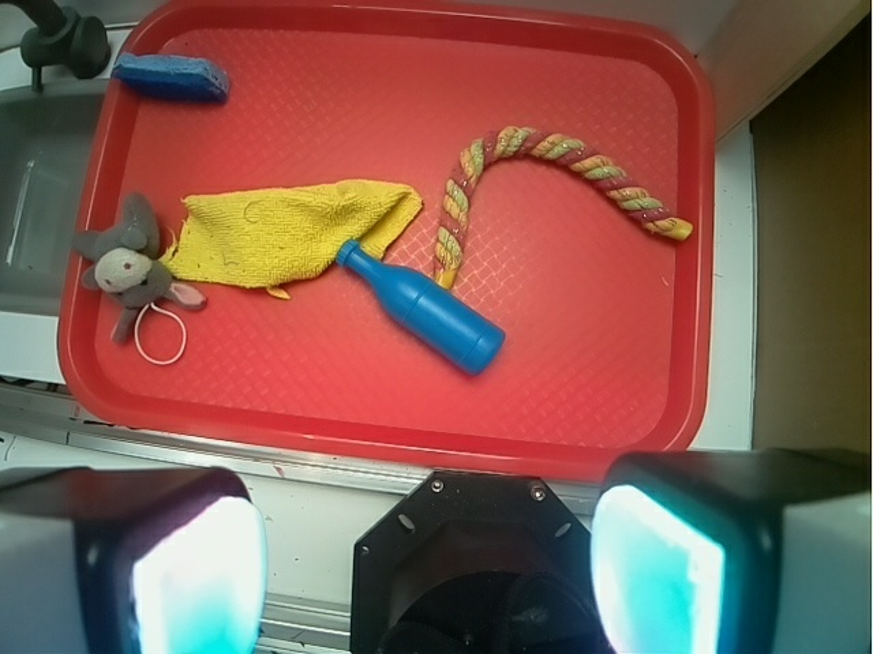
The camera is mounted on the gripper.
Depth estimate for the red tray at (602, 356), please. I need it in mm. 285 mm.
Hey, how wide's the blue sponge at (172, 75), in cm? 3.1 cm.
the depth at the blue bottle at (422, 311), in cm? 26.6 cm.
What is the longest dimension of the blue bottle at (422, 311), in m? 0.114 m.
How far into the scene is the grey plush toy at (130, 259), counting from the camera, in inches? 10.6 in.
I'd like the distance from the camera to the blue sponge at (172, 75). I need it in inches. 11.6 in.
